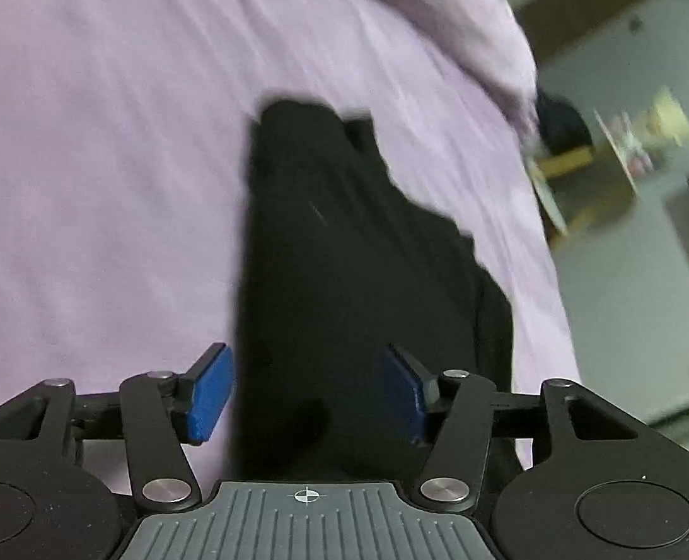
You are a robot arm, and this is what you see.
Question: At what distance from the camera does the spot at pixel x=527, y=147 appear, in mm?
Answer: ~986 mm

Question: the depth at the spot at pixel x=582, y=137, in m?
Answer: ~1.958 m

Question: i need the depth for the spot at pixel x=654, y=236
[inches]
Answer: ~67.9 in

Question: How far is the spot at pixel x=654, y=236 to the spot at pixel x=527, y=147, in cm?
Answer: ~119.9 cm

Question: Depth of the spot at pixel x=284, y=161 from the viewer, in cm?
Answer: ~27.1 cm

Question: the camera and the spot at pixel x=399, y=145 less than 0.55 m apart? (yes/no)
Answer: Yes

